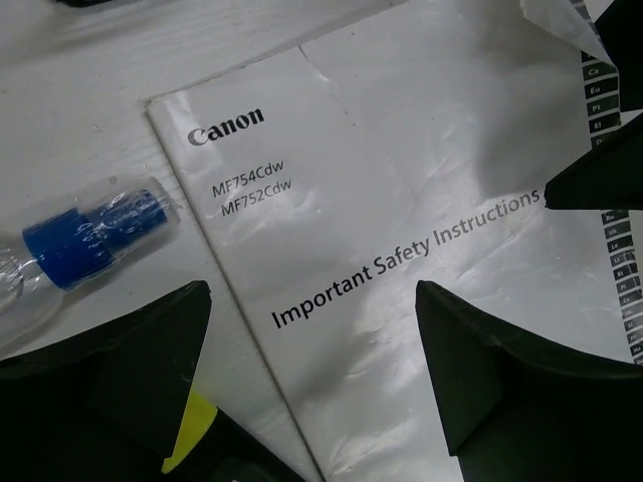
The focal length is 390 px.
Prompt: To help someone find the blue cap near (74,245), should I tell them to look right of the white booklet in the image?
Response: no

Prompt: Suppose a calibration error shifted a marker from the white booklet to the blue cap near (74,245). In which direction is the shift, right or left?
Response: left

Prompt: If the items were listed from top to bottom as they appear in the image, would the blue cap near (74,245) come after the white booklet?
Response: yes

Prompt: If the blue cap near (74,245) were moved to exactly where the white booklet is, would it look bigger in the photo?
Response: no

